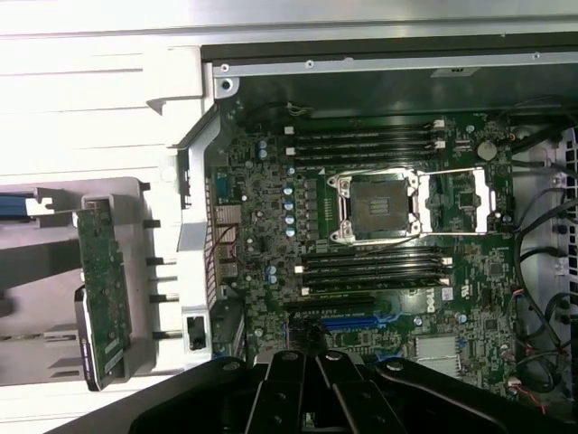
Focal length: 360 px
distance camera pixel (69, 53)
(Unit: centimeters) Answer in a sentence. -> The z-distance from the camera to pixel (69, 53) is 36.7 cm.
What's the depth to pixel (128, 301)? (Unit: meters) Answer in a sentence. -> The distance from the camera to pixel (128, 301) is 0.361 m.
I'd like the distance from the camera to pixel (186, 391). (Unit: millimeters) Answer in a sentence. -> The distance between the lens and pixel (186, 391) is 86 mm.
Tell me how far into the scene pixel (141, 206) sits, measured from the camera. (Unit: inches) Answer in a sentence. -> The distance from the camera to pixel (141, 206) is 14.8 in.
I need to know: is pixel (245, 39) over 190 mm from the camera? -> Yes
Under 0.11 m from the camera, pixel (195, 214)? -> No
